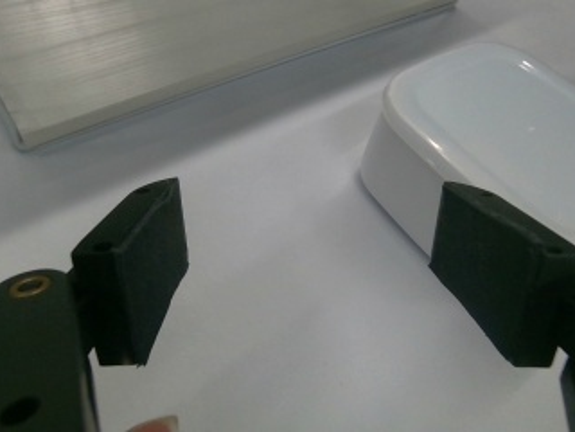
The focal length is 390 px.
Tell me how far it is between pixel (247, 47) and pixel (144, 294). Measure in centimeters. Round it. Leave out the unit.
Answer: 24
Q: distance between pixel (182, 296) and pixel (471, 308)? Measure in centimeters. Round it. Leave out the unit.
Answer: 13
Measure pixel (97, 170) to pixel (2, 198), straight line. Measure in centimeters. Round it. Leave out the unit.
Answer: 5
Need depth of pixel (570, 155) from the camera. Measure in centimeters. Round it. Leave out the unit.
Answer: 18
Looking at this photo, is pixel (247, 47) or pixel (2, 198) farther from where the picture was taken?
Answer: pixel (247, 47)
